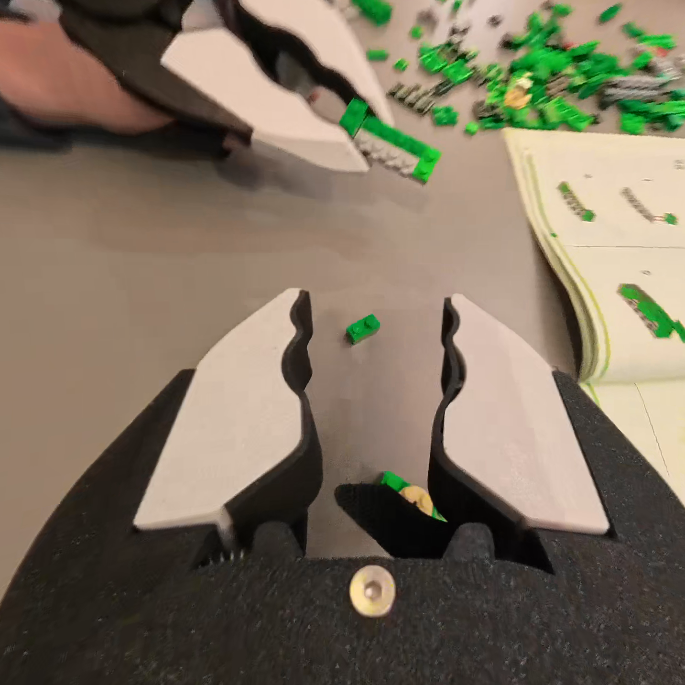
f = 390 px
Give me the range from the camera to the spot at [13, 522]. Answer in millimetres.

Estimated at 170 mm.

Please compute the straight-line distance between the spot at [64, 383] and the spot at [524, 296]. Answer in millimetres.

Close to 241 mm.

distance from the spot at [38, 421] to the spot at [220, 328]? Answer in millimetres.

They're about 84 mm apart.

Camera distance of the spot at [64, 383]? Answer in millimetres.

Roughly 190 mm from the viewpoint.

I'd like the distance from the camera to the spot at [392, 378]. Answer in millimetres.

That's 198 mm.

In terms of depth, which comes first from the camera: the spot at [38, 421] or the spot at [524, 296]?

I'd say the spot at [38, 421].

